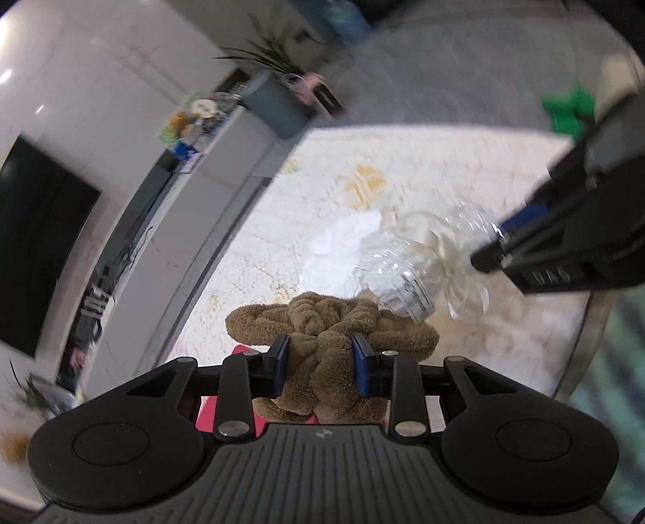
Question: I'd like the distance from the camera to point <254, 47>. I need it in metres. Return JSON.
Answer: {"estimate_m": 1.56}

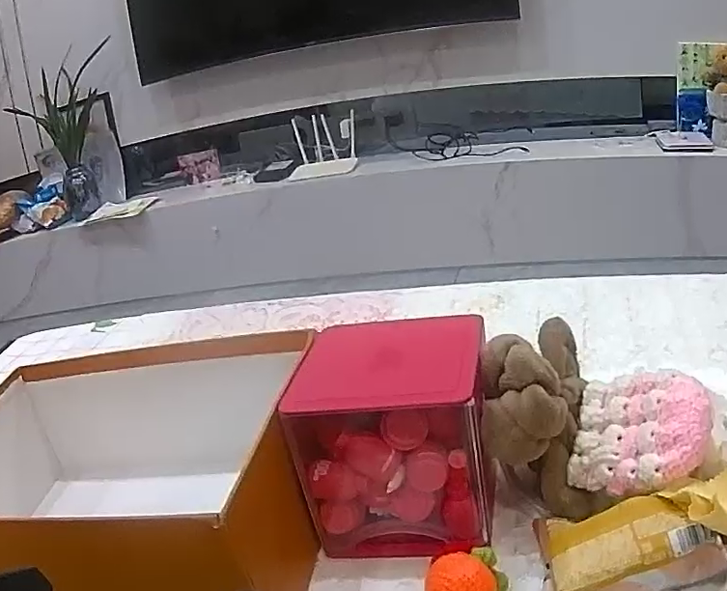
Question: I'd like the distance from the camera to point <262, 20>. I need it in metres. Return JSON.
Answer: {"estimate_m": 2.04}

